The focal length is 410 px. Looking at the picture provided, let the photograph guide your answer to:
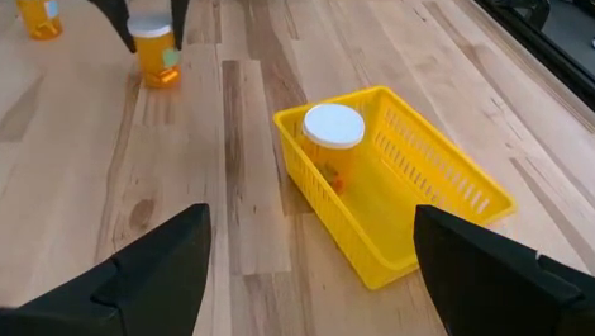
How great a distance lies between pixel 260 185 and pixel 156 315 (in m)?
0.28

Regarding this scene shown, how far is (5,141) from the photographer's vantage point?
1.162ft

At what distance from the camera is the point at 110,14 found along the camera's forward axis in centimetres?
35.7

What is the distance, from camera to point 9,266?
10.73 inches

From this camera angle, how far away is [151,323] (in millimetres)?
69

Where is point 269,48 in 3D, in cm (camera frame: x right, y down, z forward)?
(-3.6, -14.8, 50.5)

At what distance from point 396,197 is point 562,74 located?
322 millimetres

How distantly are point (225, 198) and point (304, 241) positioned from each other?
2.89 inches

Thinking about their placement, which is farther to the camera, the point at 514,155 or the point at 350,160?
the point at 514,155

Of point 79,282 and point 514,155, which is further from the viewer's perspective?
point 514,155

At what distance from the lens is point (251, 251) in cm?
30.0

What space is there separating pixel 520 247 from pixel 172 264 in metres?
0.07

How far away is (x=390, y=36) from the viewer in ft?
1.82

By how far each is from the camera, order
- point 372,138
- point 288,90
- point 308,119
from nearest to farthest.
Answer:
point 308,119 < point 372,138 < point 288,90

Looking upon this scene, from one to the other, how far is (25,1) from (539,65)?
0.63m

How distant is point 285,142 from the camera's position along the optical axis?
315mm

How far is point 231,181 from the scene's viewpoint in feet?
1.14

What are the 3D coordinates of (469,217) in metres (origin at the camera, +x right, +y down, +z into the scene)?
(0.126, 0.036, 0.311)

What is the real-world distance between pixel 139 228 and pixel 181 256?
24.3 centimetres

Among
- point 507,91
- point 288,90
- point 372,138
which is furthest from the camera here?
point 507,91

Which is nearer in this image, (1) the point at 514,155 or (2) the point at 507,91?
(1) the point at 514,155

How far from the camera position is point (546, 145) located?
16.40 inches

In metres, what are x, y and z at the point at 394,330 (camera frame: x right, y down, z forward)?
(0.062, 0.104, 0.271)
